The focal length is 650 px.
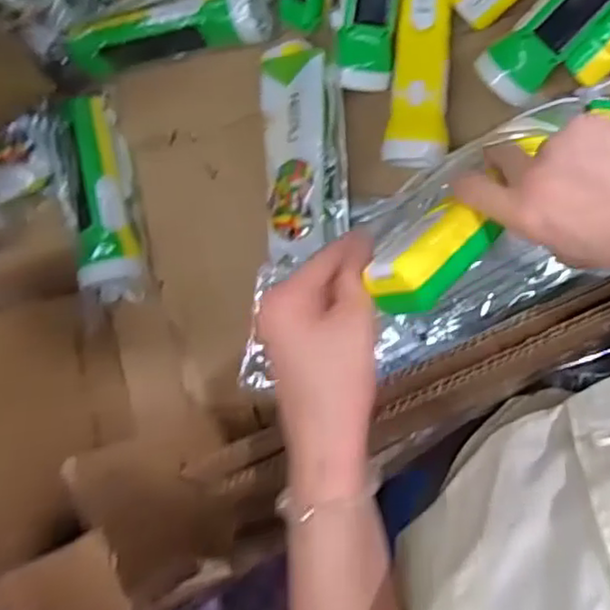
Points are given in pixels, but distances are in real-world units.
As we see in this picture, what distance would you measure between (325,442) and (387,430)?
14.1 centimetres

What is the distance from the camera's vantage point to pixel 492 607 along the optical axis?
0.810 ft

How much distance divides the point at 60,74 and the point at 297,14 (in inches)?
8.84

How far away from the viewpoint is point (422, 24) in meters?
0.481

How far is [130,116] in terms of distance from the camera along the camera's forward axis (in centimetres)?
58.9

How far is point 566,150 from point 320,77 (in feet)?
0.814

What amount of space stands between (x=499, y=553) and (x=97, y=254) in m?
0.432

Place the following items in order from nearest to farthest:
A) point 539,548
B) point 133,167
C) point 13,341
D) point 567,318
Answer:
point 539,548 → point 567,318 → point 13,341 → point 133,167

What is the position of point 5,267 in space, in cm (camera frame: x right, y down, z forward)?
(-27.0, -4.6, 68.2)

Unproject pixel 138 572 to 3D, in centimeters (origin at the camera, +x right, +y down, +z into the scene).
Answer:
(-8.6, 14.3, 43.3)

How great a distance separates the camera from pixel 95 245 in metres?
0.590

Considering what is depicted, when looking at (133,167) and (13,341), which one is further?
(133,167)

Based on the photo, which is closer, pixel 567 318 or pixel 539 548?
pixel 539 548

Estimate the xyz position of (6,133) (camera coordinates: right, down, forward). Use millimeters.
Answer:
(-253, -157, 610)

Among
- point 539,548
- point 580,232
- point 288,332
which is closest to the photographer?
point 539,548

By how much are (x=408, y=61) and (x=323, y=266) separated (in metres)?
0.221

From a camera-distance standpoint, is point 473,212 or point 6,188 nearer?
point 473,212

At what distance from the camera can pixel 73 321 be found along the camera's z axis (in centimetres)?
59.8

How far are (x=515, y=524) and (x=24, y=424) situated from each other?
38.1 centimetres

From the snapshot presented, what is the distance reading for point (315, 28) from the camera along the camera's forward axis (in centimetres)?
50.1

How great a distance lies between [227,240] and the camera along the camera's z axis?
2.016ft

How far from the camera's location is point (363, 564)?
348 mm

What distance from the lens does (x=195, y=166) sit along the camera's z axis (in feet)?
1.957
